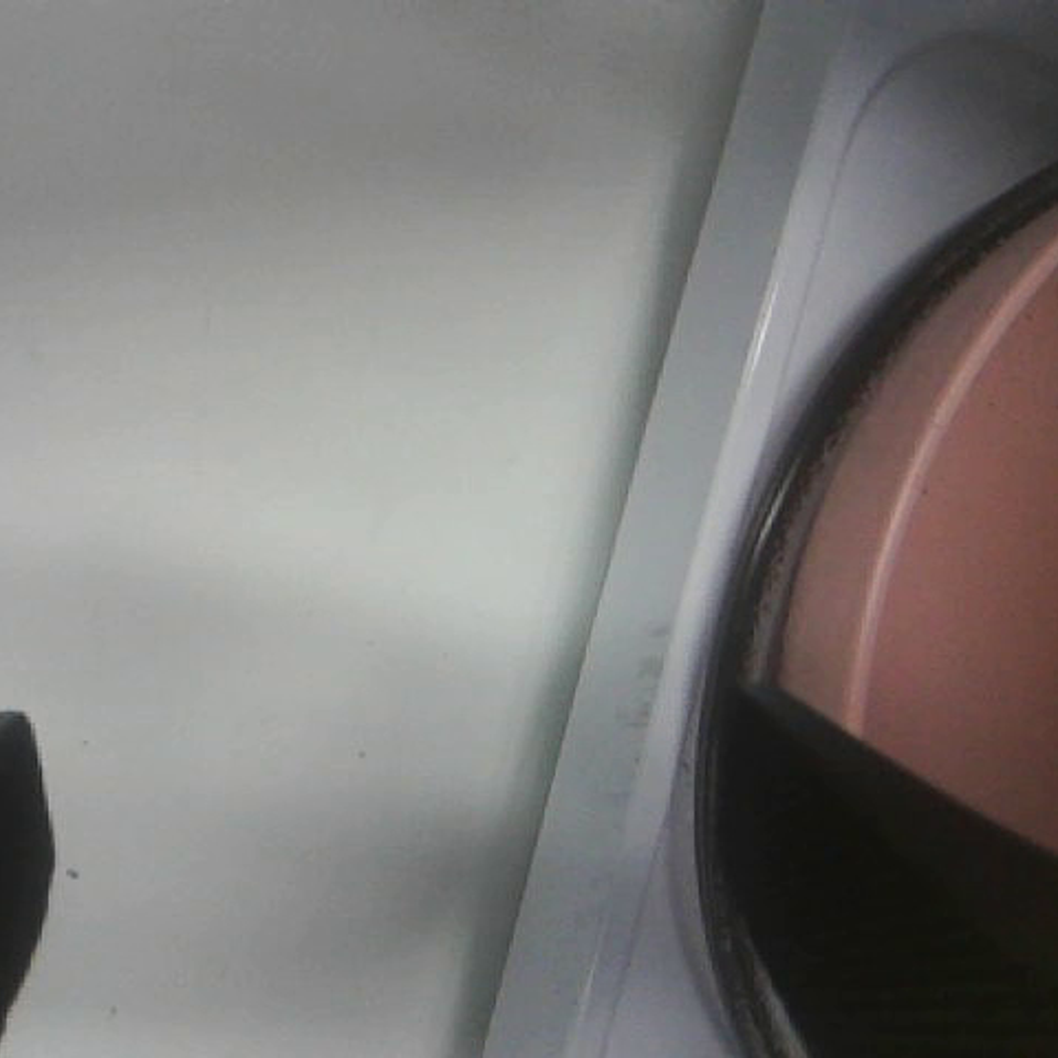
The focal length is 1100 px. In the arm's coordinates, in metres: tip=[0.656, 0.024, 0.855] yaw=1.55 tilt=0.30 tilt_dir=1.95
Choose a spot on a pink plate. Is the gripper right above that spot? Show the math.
Pink plate: at (962, 508)
Spot straight below the gripper: (205, 506)
Gap right in the picture ≈ 0.131 m
Gap up in the picture ≈ 0.008 m
Picture right, in the arm's axes = (cos(yaw), sin(yaw)) = (cos(1.55), sin(1.55)) = (0.021, 1.000)
Picture up, in the arm's axes = (-sin(yaw), cos(yaw)) = (-1.000, 0.021)
Move = gap right · picture right + gap up · picture up = 0.131 · (0.021, 1.000) + 0.008 · (-1.000, 0.021) = (-0.005, 0.131) m
Goal = tip + move = (0.656, 0.024) + (-0.005, 0.131) = (0.651, 0.155) m
Distance to move = √((-0.005)² + 0.131²) = 0.131 m
Lined up (within 0.02 m)? 0.131 ≥ 0.02, so no
